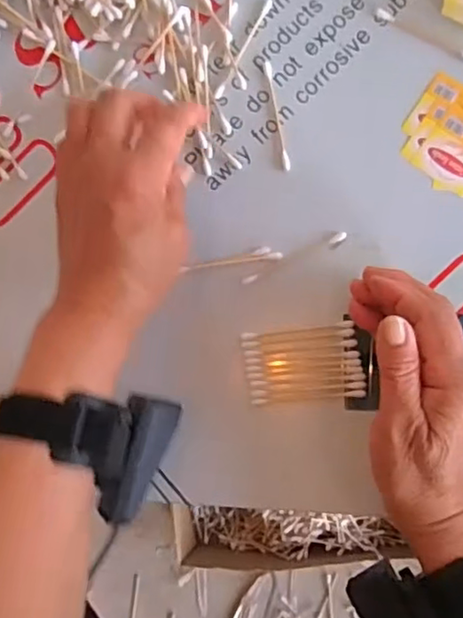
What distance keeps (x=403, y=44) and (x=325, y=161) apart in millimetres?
87

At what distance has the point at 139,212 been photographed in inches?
12.29

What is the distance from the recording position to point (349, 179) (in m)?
0.376

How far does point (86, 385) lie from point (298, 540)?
1.776 ft

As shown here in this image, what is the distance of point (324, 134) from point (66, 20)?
0.192 metres

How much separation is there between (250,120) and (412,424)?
21.8 cm

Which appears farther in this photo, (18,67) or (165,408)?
(18,67)

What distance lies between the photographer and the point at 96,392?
0.309 m

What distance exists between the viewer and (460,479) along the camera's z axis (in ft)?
1.014

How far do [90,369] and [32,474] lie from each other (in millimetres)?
55

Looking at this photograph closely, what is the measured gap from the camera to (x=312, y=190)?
1.245ft

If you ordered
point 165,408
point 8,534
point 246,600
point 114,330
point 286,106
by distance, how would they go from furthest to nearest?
point 246,600 > point 286,106 > point 165,408 > point 114,330 > point 8,534

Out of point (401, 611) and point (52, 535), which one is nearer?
point (52, 535)

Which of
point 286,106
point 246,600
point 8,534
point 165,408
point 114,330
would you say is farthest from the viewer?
point 246,600

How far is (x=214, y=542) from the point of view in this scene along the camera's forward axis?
0.808m

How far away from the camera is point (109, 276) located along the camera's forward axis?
314 mm

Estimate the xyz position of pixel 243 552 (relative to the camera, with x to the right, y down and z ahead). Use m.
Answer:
(0.017, 0.318, 0.787)

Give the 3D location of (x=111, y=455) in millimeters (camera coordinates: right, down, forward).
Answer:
(-63, 78, 326)

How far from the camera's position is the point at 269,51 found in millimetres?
389

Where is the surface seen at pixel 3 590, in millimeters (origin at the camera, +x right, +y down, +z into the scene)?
(-96, 118, 261)

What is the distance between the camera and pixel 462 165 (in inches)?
14.20

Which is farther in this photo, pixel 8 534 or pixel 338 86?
pixel 338 86

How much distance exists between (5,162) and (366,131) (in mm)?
241
